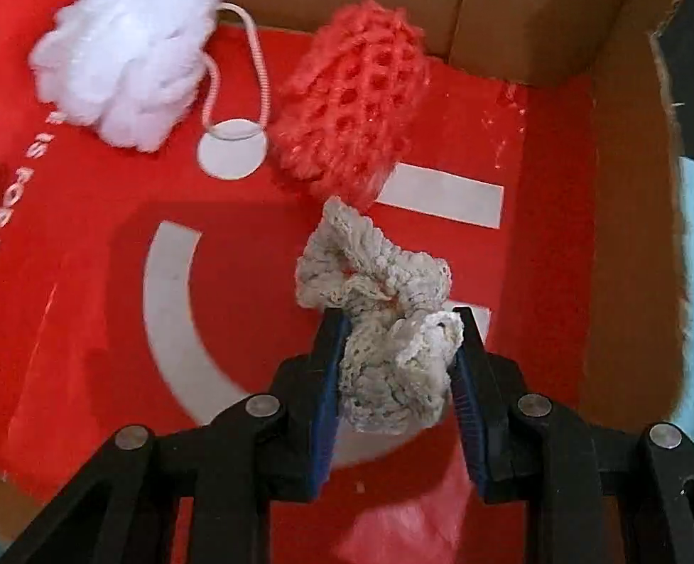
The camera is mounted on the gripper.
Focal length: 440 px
**Distance of the point at (643, 11) from the lens?**
4.4 inches

**Please compute the straight-line distance between the point at (456, 139) and the point at (415, 281).**
3.7 inches

**Find the distance between the point at (199, 394) and the camera.**
6.1 inches

**Tell me: the point at (511, 54) or the point at (307, 553), which is nearer the camera?**
The point at (307, 553)

**Which one is closer to the lens, the point at (402, 167) or the point at (415, 281), in this image?**
The point at (415, 281)

**Does the point at (456, 139) fall at a range of less than 5 inches from the camera?**
Nope

**How far apart, point to point, are the point at (199, 394) and the point at (643, 11)?**
8.7 inches

